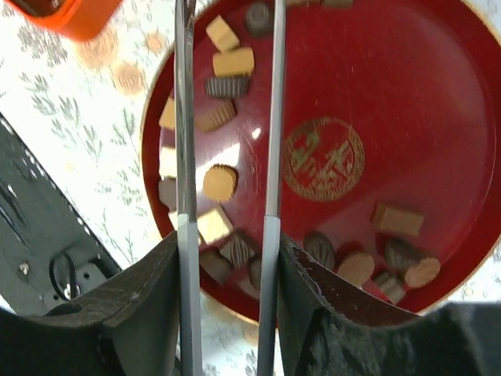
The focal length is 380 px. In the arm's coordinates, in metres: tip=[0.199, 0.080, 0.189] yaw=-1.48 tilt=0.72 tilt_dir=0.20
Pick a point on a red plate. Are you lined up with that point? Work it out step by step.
Red plate: pixel (400, 71)
Where the gripper would land, going straight down: (250, 182)
Offset right in the image ≈ 0.121 m
Offset up in the image ≈ 0.091 m
Image right, in the arm's axes = (cos(yaw), sin(yaw)) = (cos(-1.48), sin(-1.48)) = (0.091, -0.996)
Image up, in the arm's axes = (-sin(yaw), cos(yaw)) = (0.996, 0.091)
Move = offset right × image right + offset up × image up = 0.121 × (0.091, -0.996) + 0.091 × (0.996, 0.091) = (0.102, -0.112) m
New position = tip + move = (0.199, 0.080) + (0.102, -0.112) = (0.301, -0.032) m
Length of the move = √(0.102² + (-0.112)²) = 0.151 m
Lined up (within 0.02 m)? 0.151 ≥ 0.02, so no
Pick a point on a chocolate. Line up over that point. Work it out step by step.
Chocolate: pixel (228, 86)
Where the gripper would land, going straight down: (250, 182)
Offset right in the image ≈ -0.016 m
Offset up in the image ≈ 0.078 m
Image right, in the arm's axes = (cos(yaw), sin(yaw)) = (cos(-1.48), sin(-1.48)) = (0.091, -0.996)
Image up, in the arm's axes = (-sin(yaw), cos(yaw)) = (0.996, 0.091)
Move = offset right × image right + offset up × image up = -0.016 × (0.091, -0.996) + 0.078 × (0.996, 0.091) = (0.076, 0.023) m
New position = tip + move = (0.199, 0.080) + (0.076, 0.023) = (0.275, 0.103) m
Length of the move = √(0.076² + 0.023²) = 0.079 m
Already lined up (within 0.02 m)? 0.079 ≥ 0.02, so no
